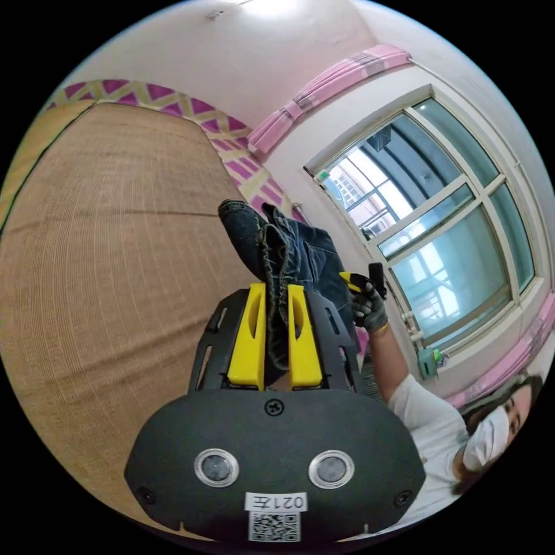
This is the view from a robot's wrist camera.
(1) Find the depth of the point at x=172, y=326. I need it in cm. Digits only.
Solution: 33.8
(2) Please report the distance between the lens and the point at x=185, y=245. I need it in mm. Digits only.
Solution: 471
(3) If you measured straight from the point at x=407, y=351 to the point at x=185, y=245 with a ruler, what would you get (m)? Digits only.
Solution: 2.009
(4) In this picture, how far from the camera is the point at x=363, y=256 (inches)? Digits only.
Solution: 55.8
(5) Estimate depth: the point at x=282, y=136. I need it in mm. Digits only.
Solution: 1493
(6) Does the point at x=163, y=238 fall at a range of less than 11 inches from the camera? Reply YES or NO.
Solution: NO.
